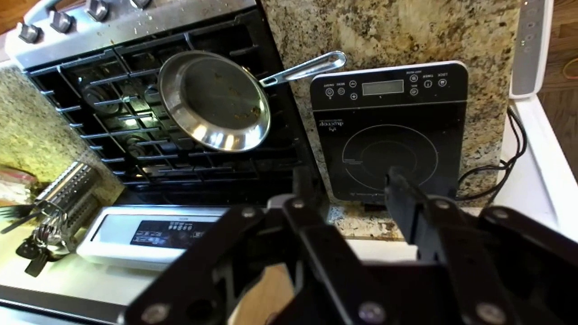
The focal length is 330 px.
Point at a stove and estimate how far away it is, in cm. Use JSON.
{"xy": [390, 109], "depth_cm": 65.6}
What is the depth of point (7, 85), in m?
1.008
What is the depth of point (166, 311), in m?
0.077
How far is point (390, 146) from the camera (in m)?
0.714
